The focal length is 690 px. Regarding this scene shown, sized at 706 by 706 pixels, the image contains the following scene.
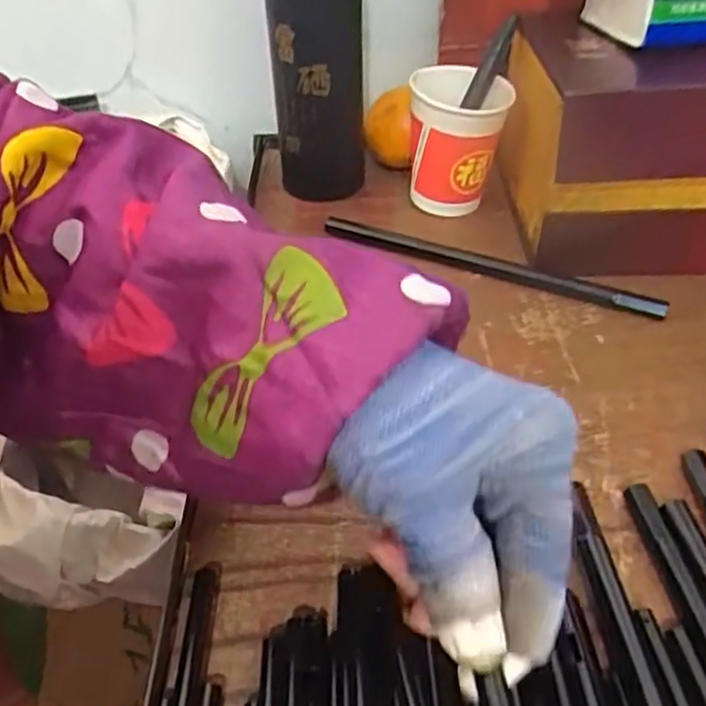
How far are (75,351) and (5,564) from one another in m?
0.214

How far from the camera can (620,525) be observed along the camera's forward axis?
1.039 ft

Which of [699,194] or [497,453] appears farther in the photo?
[699,194]

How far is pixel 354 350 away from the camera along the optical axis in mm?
200

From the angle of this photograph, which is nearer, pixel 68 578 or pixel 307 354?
pixel 307 354

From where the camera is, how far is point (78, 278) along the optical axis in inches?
9.48

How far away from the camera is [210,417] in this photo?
8.78 inches

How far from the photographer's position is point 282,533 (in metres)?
0.317

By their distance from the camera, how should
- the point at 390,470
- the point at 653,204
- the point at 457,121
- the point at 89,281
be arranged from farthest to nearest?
the point at 457,121 > the point at 653,204 > the point at 89,281 > the point at 390,470

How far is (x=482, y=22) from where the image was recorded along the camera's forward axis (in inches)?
27.60

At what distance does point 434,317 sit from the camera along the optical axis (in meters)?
0.208

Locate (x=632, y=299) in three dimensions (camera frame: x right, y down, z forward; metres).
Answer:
(0.170, -0.033, 0.421)

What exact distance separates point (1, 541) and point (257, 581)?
18.2 cm

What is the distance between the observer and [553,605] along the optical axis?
0.200 metres

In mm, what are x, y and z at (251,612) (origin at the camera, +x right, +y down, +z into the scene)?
(-43, 109, 290)

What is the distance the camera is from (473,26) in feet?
2.319

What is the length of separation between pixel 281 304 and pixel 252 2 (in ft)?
1.059

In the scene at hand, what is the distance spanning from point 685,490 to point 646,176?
0.184 m

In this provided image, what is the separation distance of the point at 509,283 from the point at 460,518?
0.913 ft

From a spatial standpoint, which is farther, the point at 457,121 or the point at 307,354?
the point at 457,121

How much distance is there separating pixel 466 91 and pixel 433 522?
16.28 inches

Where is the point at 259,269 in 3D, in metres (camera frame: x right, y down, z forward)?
(-0.029, -0.026, 0.215)

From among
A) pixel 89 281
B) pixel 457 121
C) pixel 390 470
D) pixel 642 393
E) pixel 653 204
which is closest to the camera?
pixel 390 470
